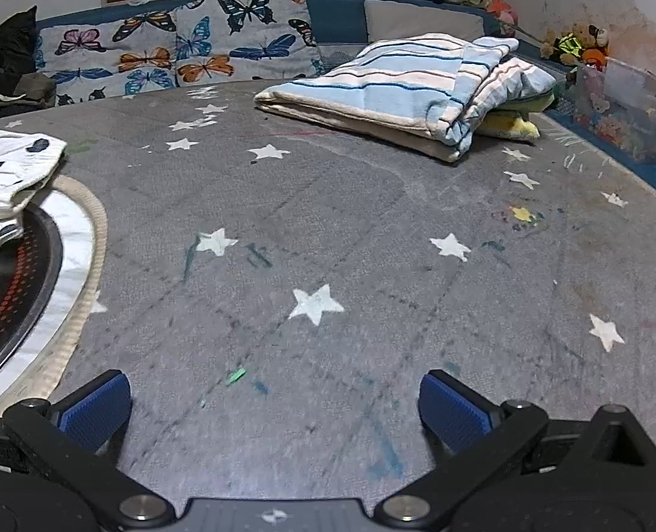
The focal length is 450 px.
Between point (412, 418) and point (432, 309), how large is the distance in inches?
2.39

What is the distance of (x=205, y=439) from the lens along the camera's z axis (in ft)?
0.460

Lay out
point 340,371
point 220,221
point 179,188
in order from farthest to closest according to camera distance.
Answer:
point 179,188
point 220,221
point 340,371

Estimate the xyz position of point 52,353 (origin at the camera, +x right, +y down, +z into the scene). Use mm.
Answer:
(-115, 37, 160)

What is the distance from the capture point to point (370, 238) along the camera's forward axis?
0.243 m

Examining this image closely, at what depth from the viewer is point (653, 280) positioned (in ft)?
0.760

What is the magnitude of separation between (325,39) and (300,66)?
8.57 inches

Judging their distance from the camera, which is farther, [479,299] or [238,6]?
[238,6]

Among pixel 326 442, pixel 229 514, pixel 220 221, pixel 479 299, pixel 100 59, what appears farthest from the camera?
pixel 100 59

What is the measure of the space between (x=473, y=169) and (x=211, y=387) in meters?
0.261

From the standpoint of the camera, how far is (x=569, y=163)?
365 millimetres

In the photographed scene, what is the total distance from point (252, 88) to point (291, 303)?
36.0 cm

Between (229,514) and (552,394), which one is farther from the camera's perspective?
(552,394)

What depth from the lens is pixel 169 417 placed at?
14.5 centimetres

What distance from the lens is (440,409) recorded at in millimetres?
122

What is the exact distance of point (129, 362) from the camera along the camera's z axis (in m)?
0.163

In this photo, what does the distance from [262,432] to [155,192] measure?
7.40 inches

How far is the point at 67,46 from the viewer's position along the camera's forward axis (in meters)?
1.443

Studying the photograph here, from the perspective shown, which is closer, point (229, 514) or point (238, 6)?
point (229, 514)

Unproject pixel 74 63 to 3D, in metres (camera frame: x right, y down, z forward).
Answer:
(-0.989, -0.825, 1.456)

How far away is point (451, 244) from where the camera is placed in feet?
0.800

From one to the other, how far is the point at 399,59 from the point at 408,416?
0.340m

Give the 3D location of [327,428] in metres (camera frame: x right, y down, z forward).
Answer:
(0.001, 0.056, 0.149)
